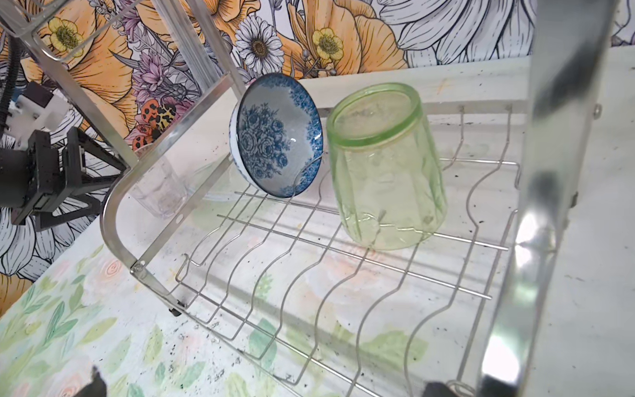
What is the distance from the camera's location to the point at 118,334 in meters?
0.358

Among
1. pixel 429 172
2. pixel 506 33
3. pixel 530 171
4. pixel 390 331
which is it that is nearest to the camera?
pixel 530 171

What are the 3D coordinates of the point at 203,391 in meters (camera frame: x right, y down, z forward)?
(-0.108, 0.170, 0.281)

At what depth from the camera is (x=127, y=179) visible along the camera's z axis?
28.6cm

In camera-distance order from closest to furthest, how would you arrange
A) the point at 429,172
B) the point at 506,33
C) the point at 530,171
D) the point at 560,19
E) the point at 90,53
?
1. the point at 560,19
2. the point at 530,171
3. the point at 429,172
4. the point at 506,33
5. the point at 90,53

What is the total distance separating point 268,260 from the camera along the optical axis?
0.365m

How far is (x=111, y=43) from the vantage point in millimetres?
625

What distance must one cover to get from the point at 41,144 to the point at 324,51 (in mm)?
490

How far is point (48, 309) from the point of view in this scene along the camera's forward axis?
0.436 meters

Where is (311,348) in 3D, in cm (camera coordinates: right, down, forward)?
(-0.7, 12.5, 28.2)

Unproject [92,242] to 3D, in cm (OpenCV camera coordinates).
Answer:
(-40.9, 7.5, 52.0)

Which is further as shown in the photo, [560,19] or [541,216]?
[541,216]

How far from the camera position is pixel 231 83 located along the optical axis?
0.376 meters

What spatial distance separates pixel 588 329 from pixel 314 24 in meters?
0.547

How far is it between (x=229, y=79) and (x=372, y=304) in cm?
27.8

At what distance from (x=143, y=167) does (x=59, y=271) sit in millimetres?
377

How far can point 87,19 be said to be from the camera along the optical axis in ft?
1.917

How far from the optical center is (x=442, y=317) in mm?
272

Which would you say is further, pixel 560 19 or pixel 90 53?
pixel 90 53

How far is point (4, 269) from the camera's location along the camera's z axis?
507 millimetres

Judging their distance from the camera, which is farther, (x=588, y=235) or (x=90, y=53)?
(x=90, y=53)

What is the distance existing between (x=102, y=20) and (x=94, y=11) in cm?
1.8

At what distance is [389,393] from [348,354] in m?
0.040
